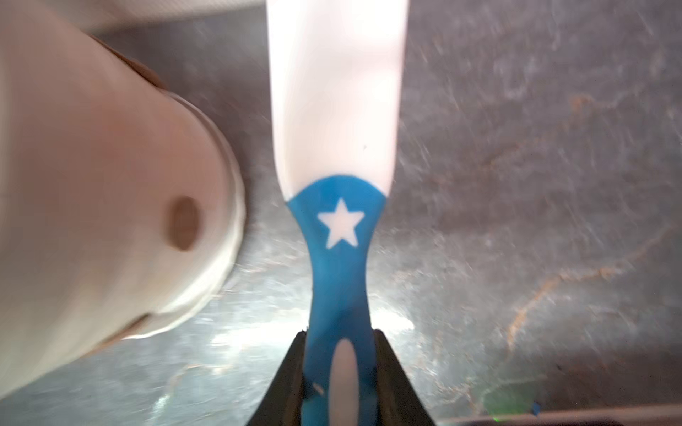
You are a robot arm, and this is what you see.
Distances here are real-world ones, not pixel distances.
What is the Euclidean distance between the spot at pixel column 593, row 152 and the spot at pixel column 218, row 320? -> 38.2 cm
how far away is the spot at pixel column 77, row 378 from the spot at pixel column 420, row 56 -> 45.2 cm
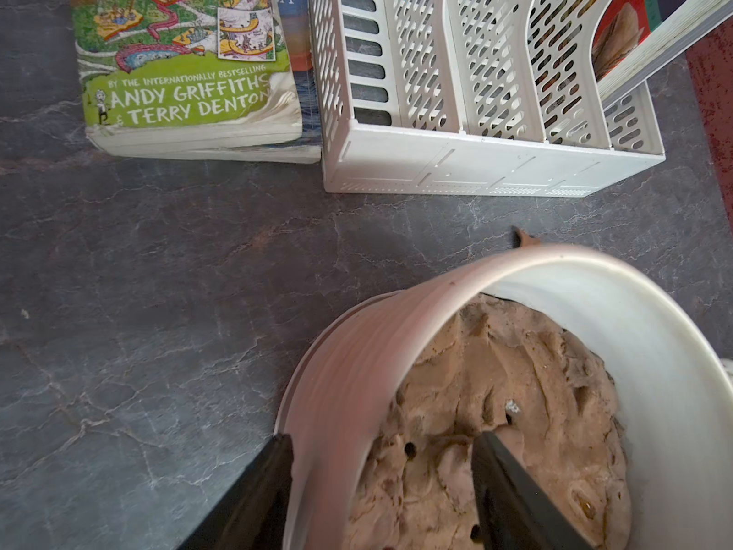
What is the Euclidean distance between the spot at pixel column 287, row 216 and the spot at pixel column 433, row 393? -> 18.1 cm
how far away is the spot at pixel column 46, row 291 from the spot at pixel column 112, row 82 -> 13.0 cm
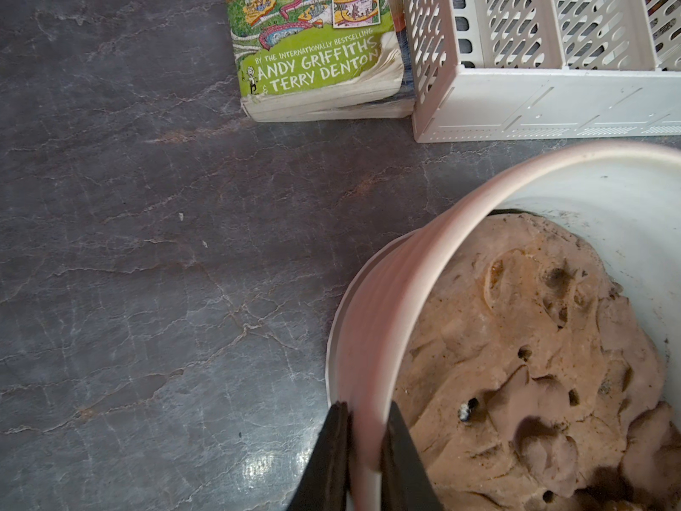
What is the Euclidean distance between the spot at pixel column 498, row 188 and the spot at pixel column 124, row 148? -> 29.1 cm
how far away is the spot at pixel column 594, row 107 from the spot at pixel column 679, row 411 -> 22.5 cm
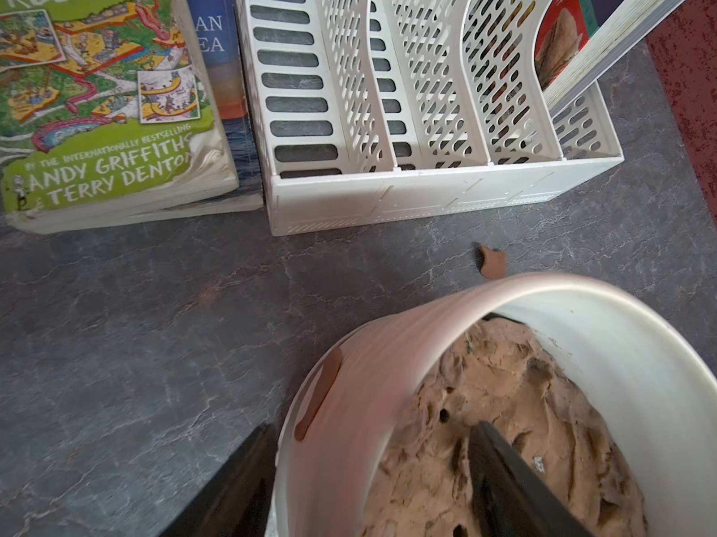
What is the Euclidean distance between the spot at pixel column 134, row 312 and the spot at pixel column 535, row 69? -> 39.6 cm
how far away is the spot at pixel column 349, row 129 from the spot at pixel column 180, row 47 -> 13.5 cm
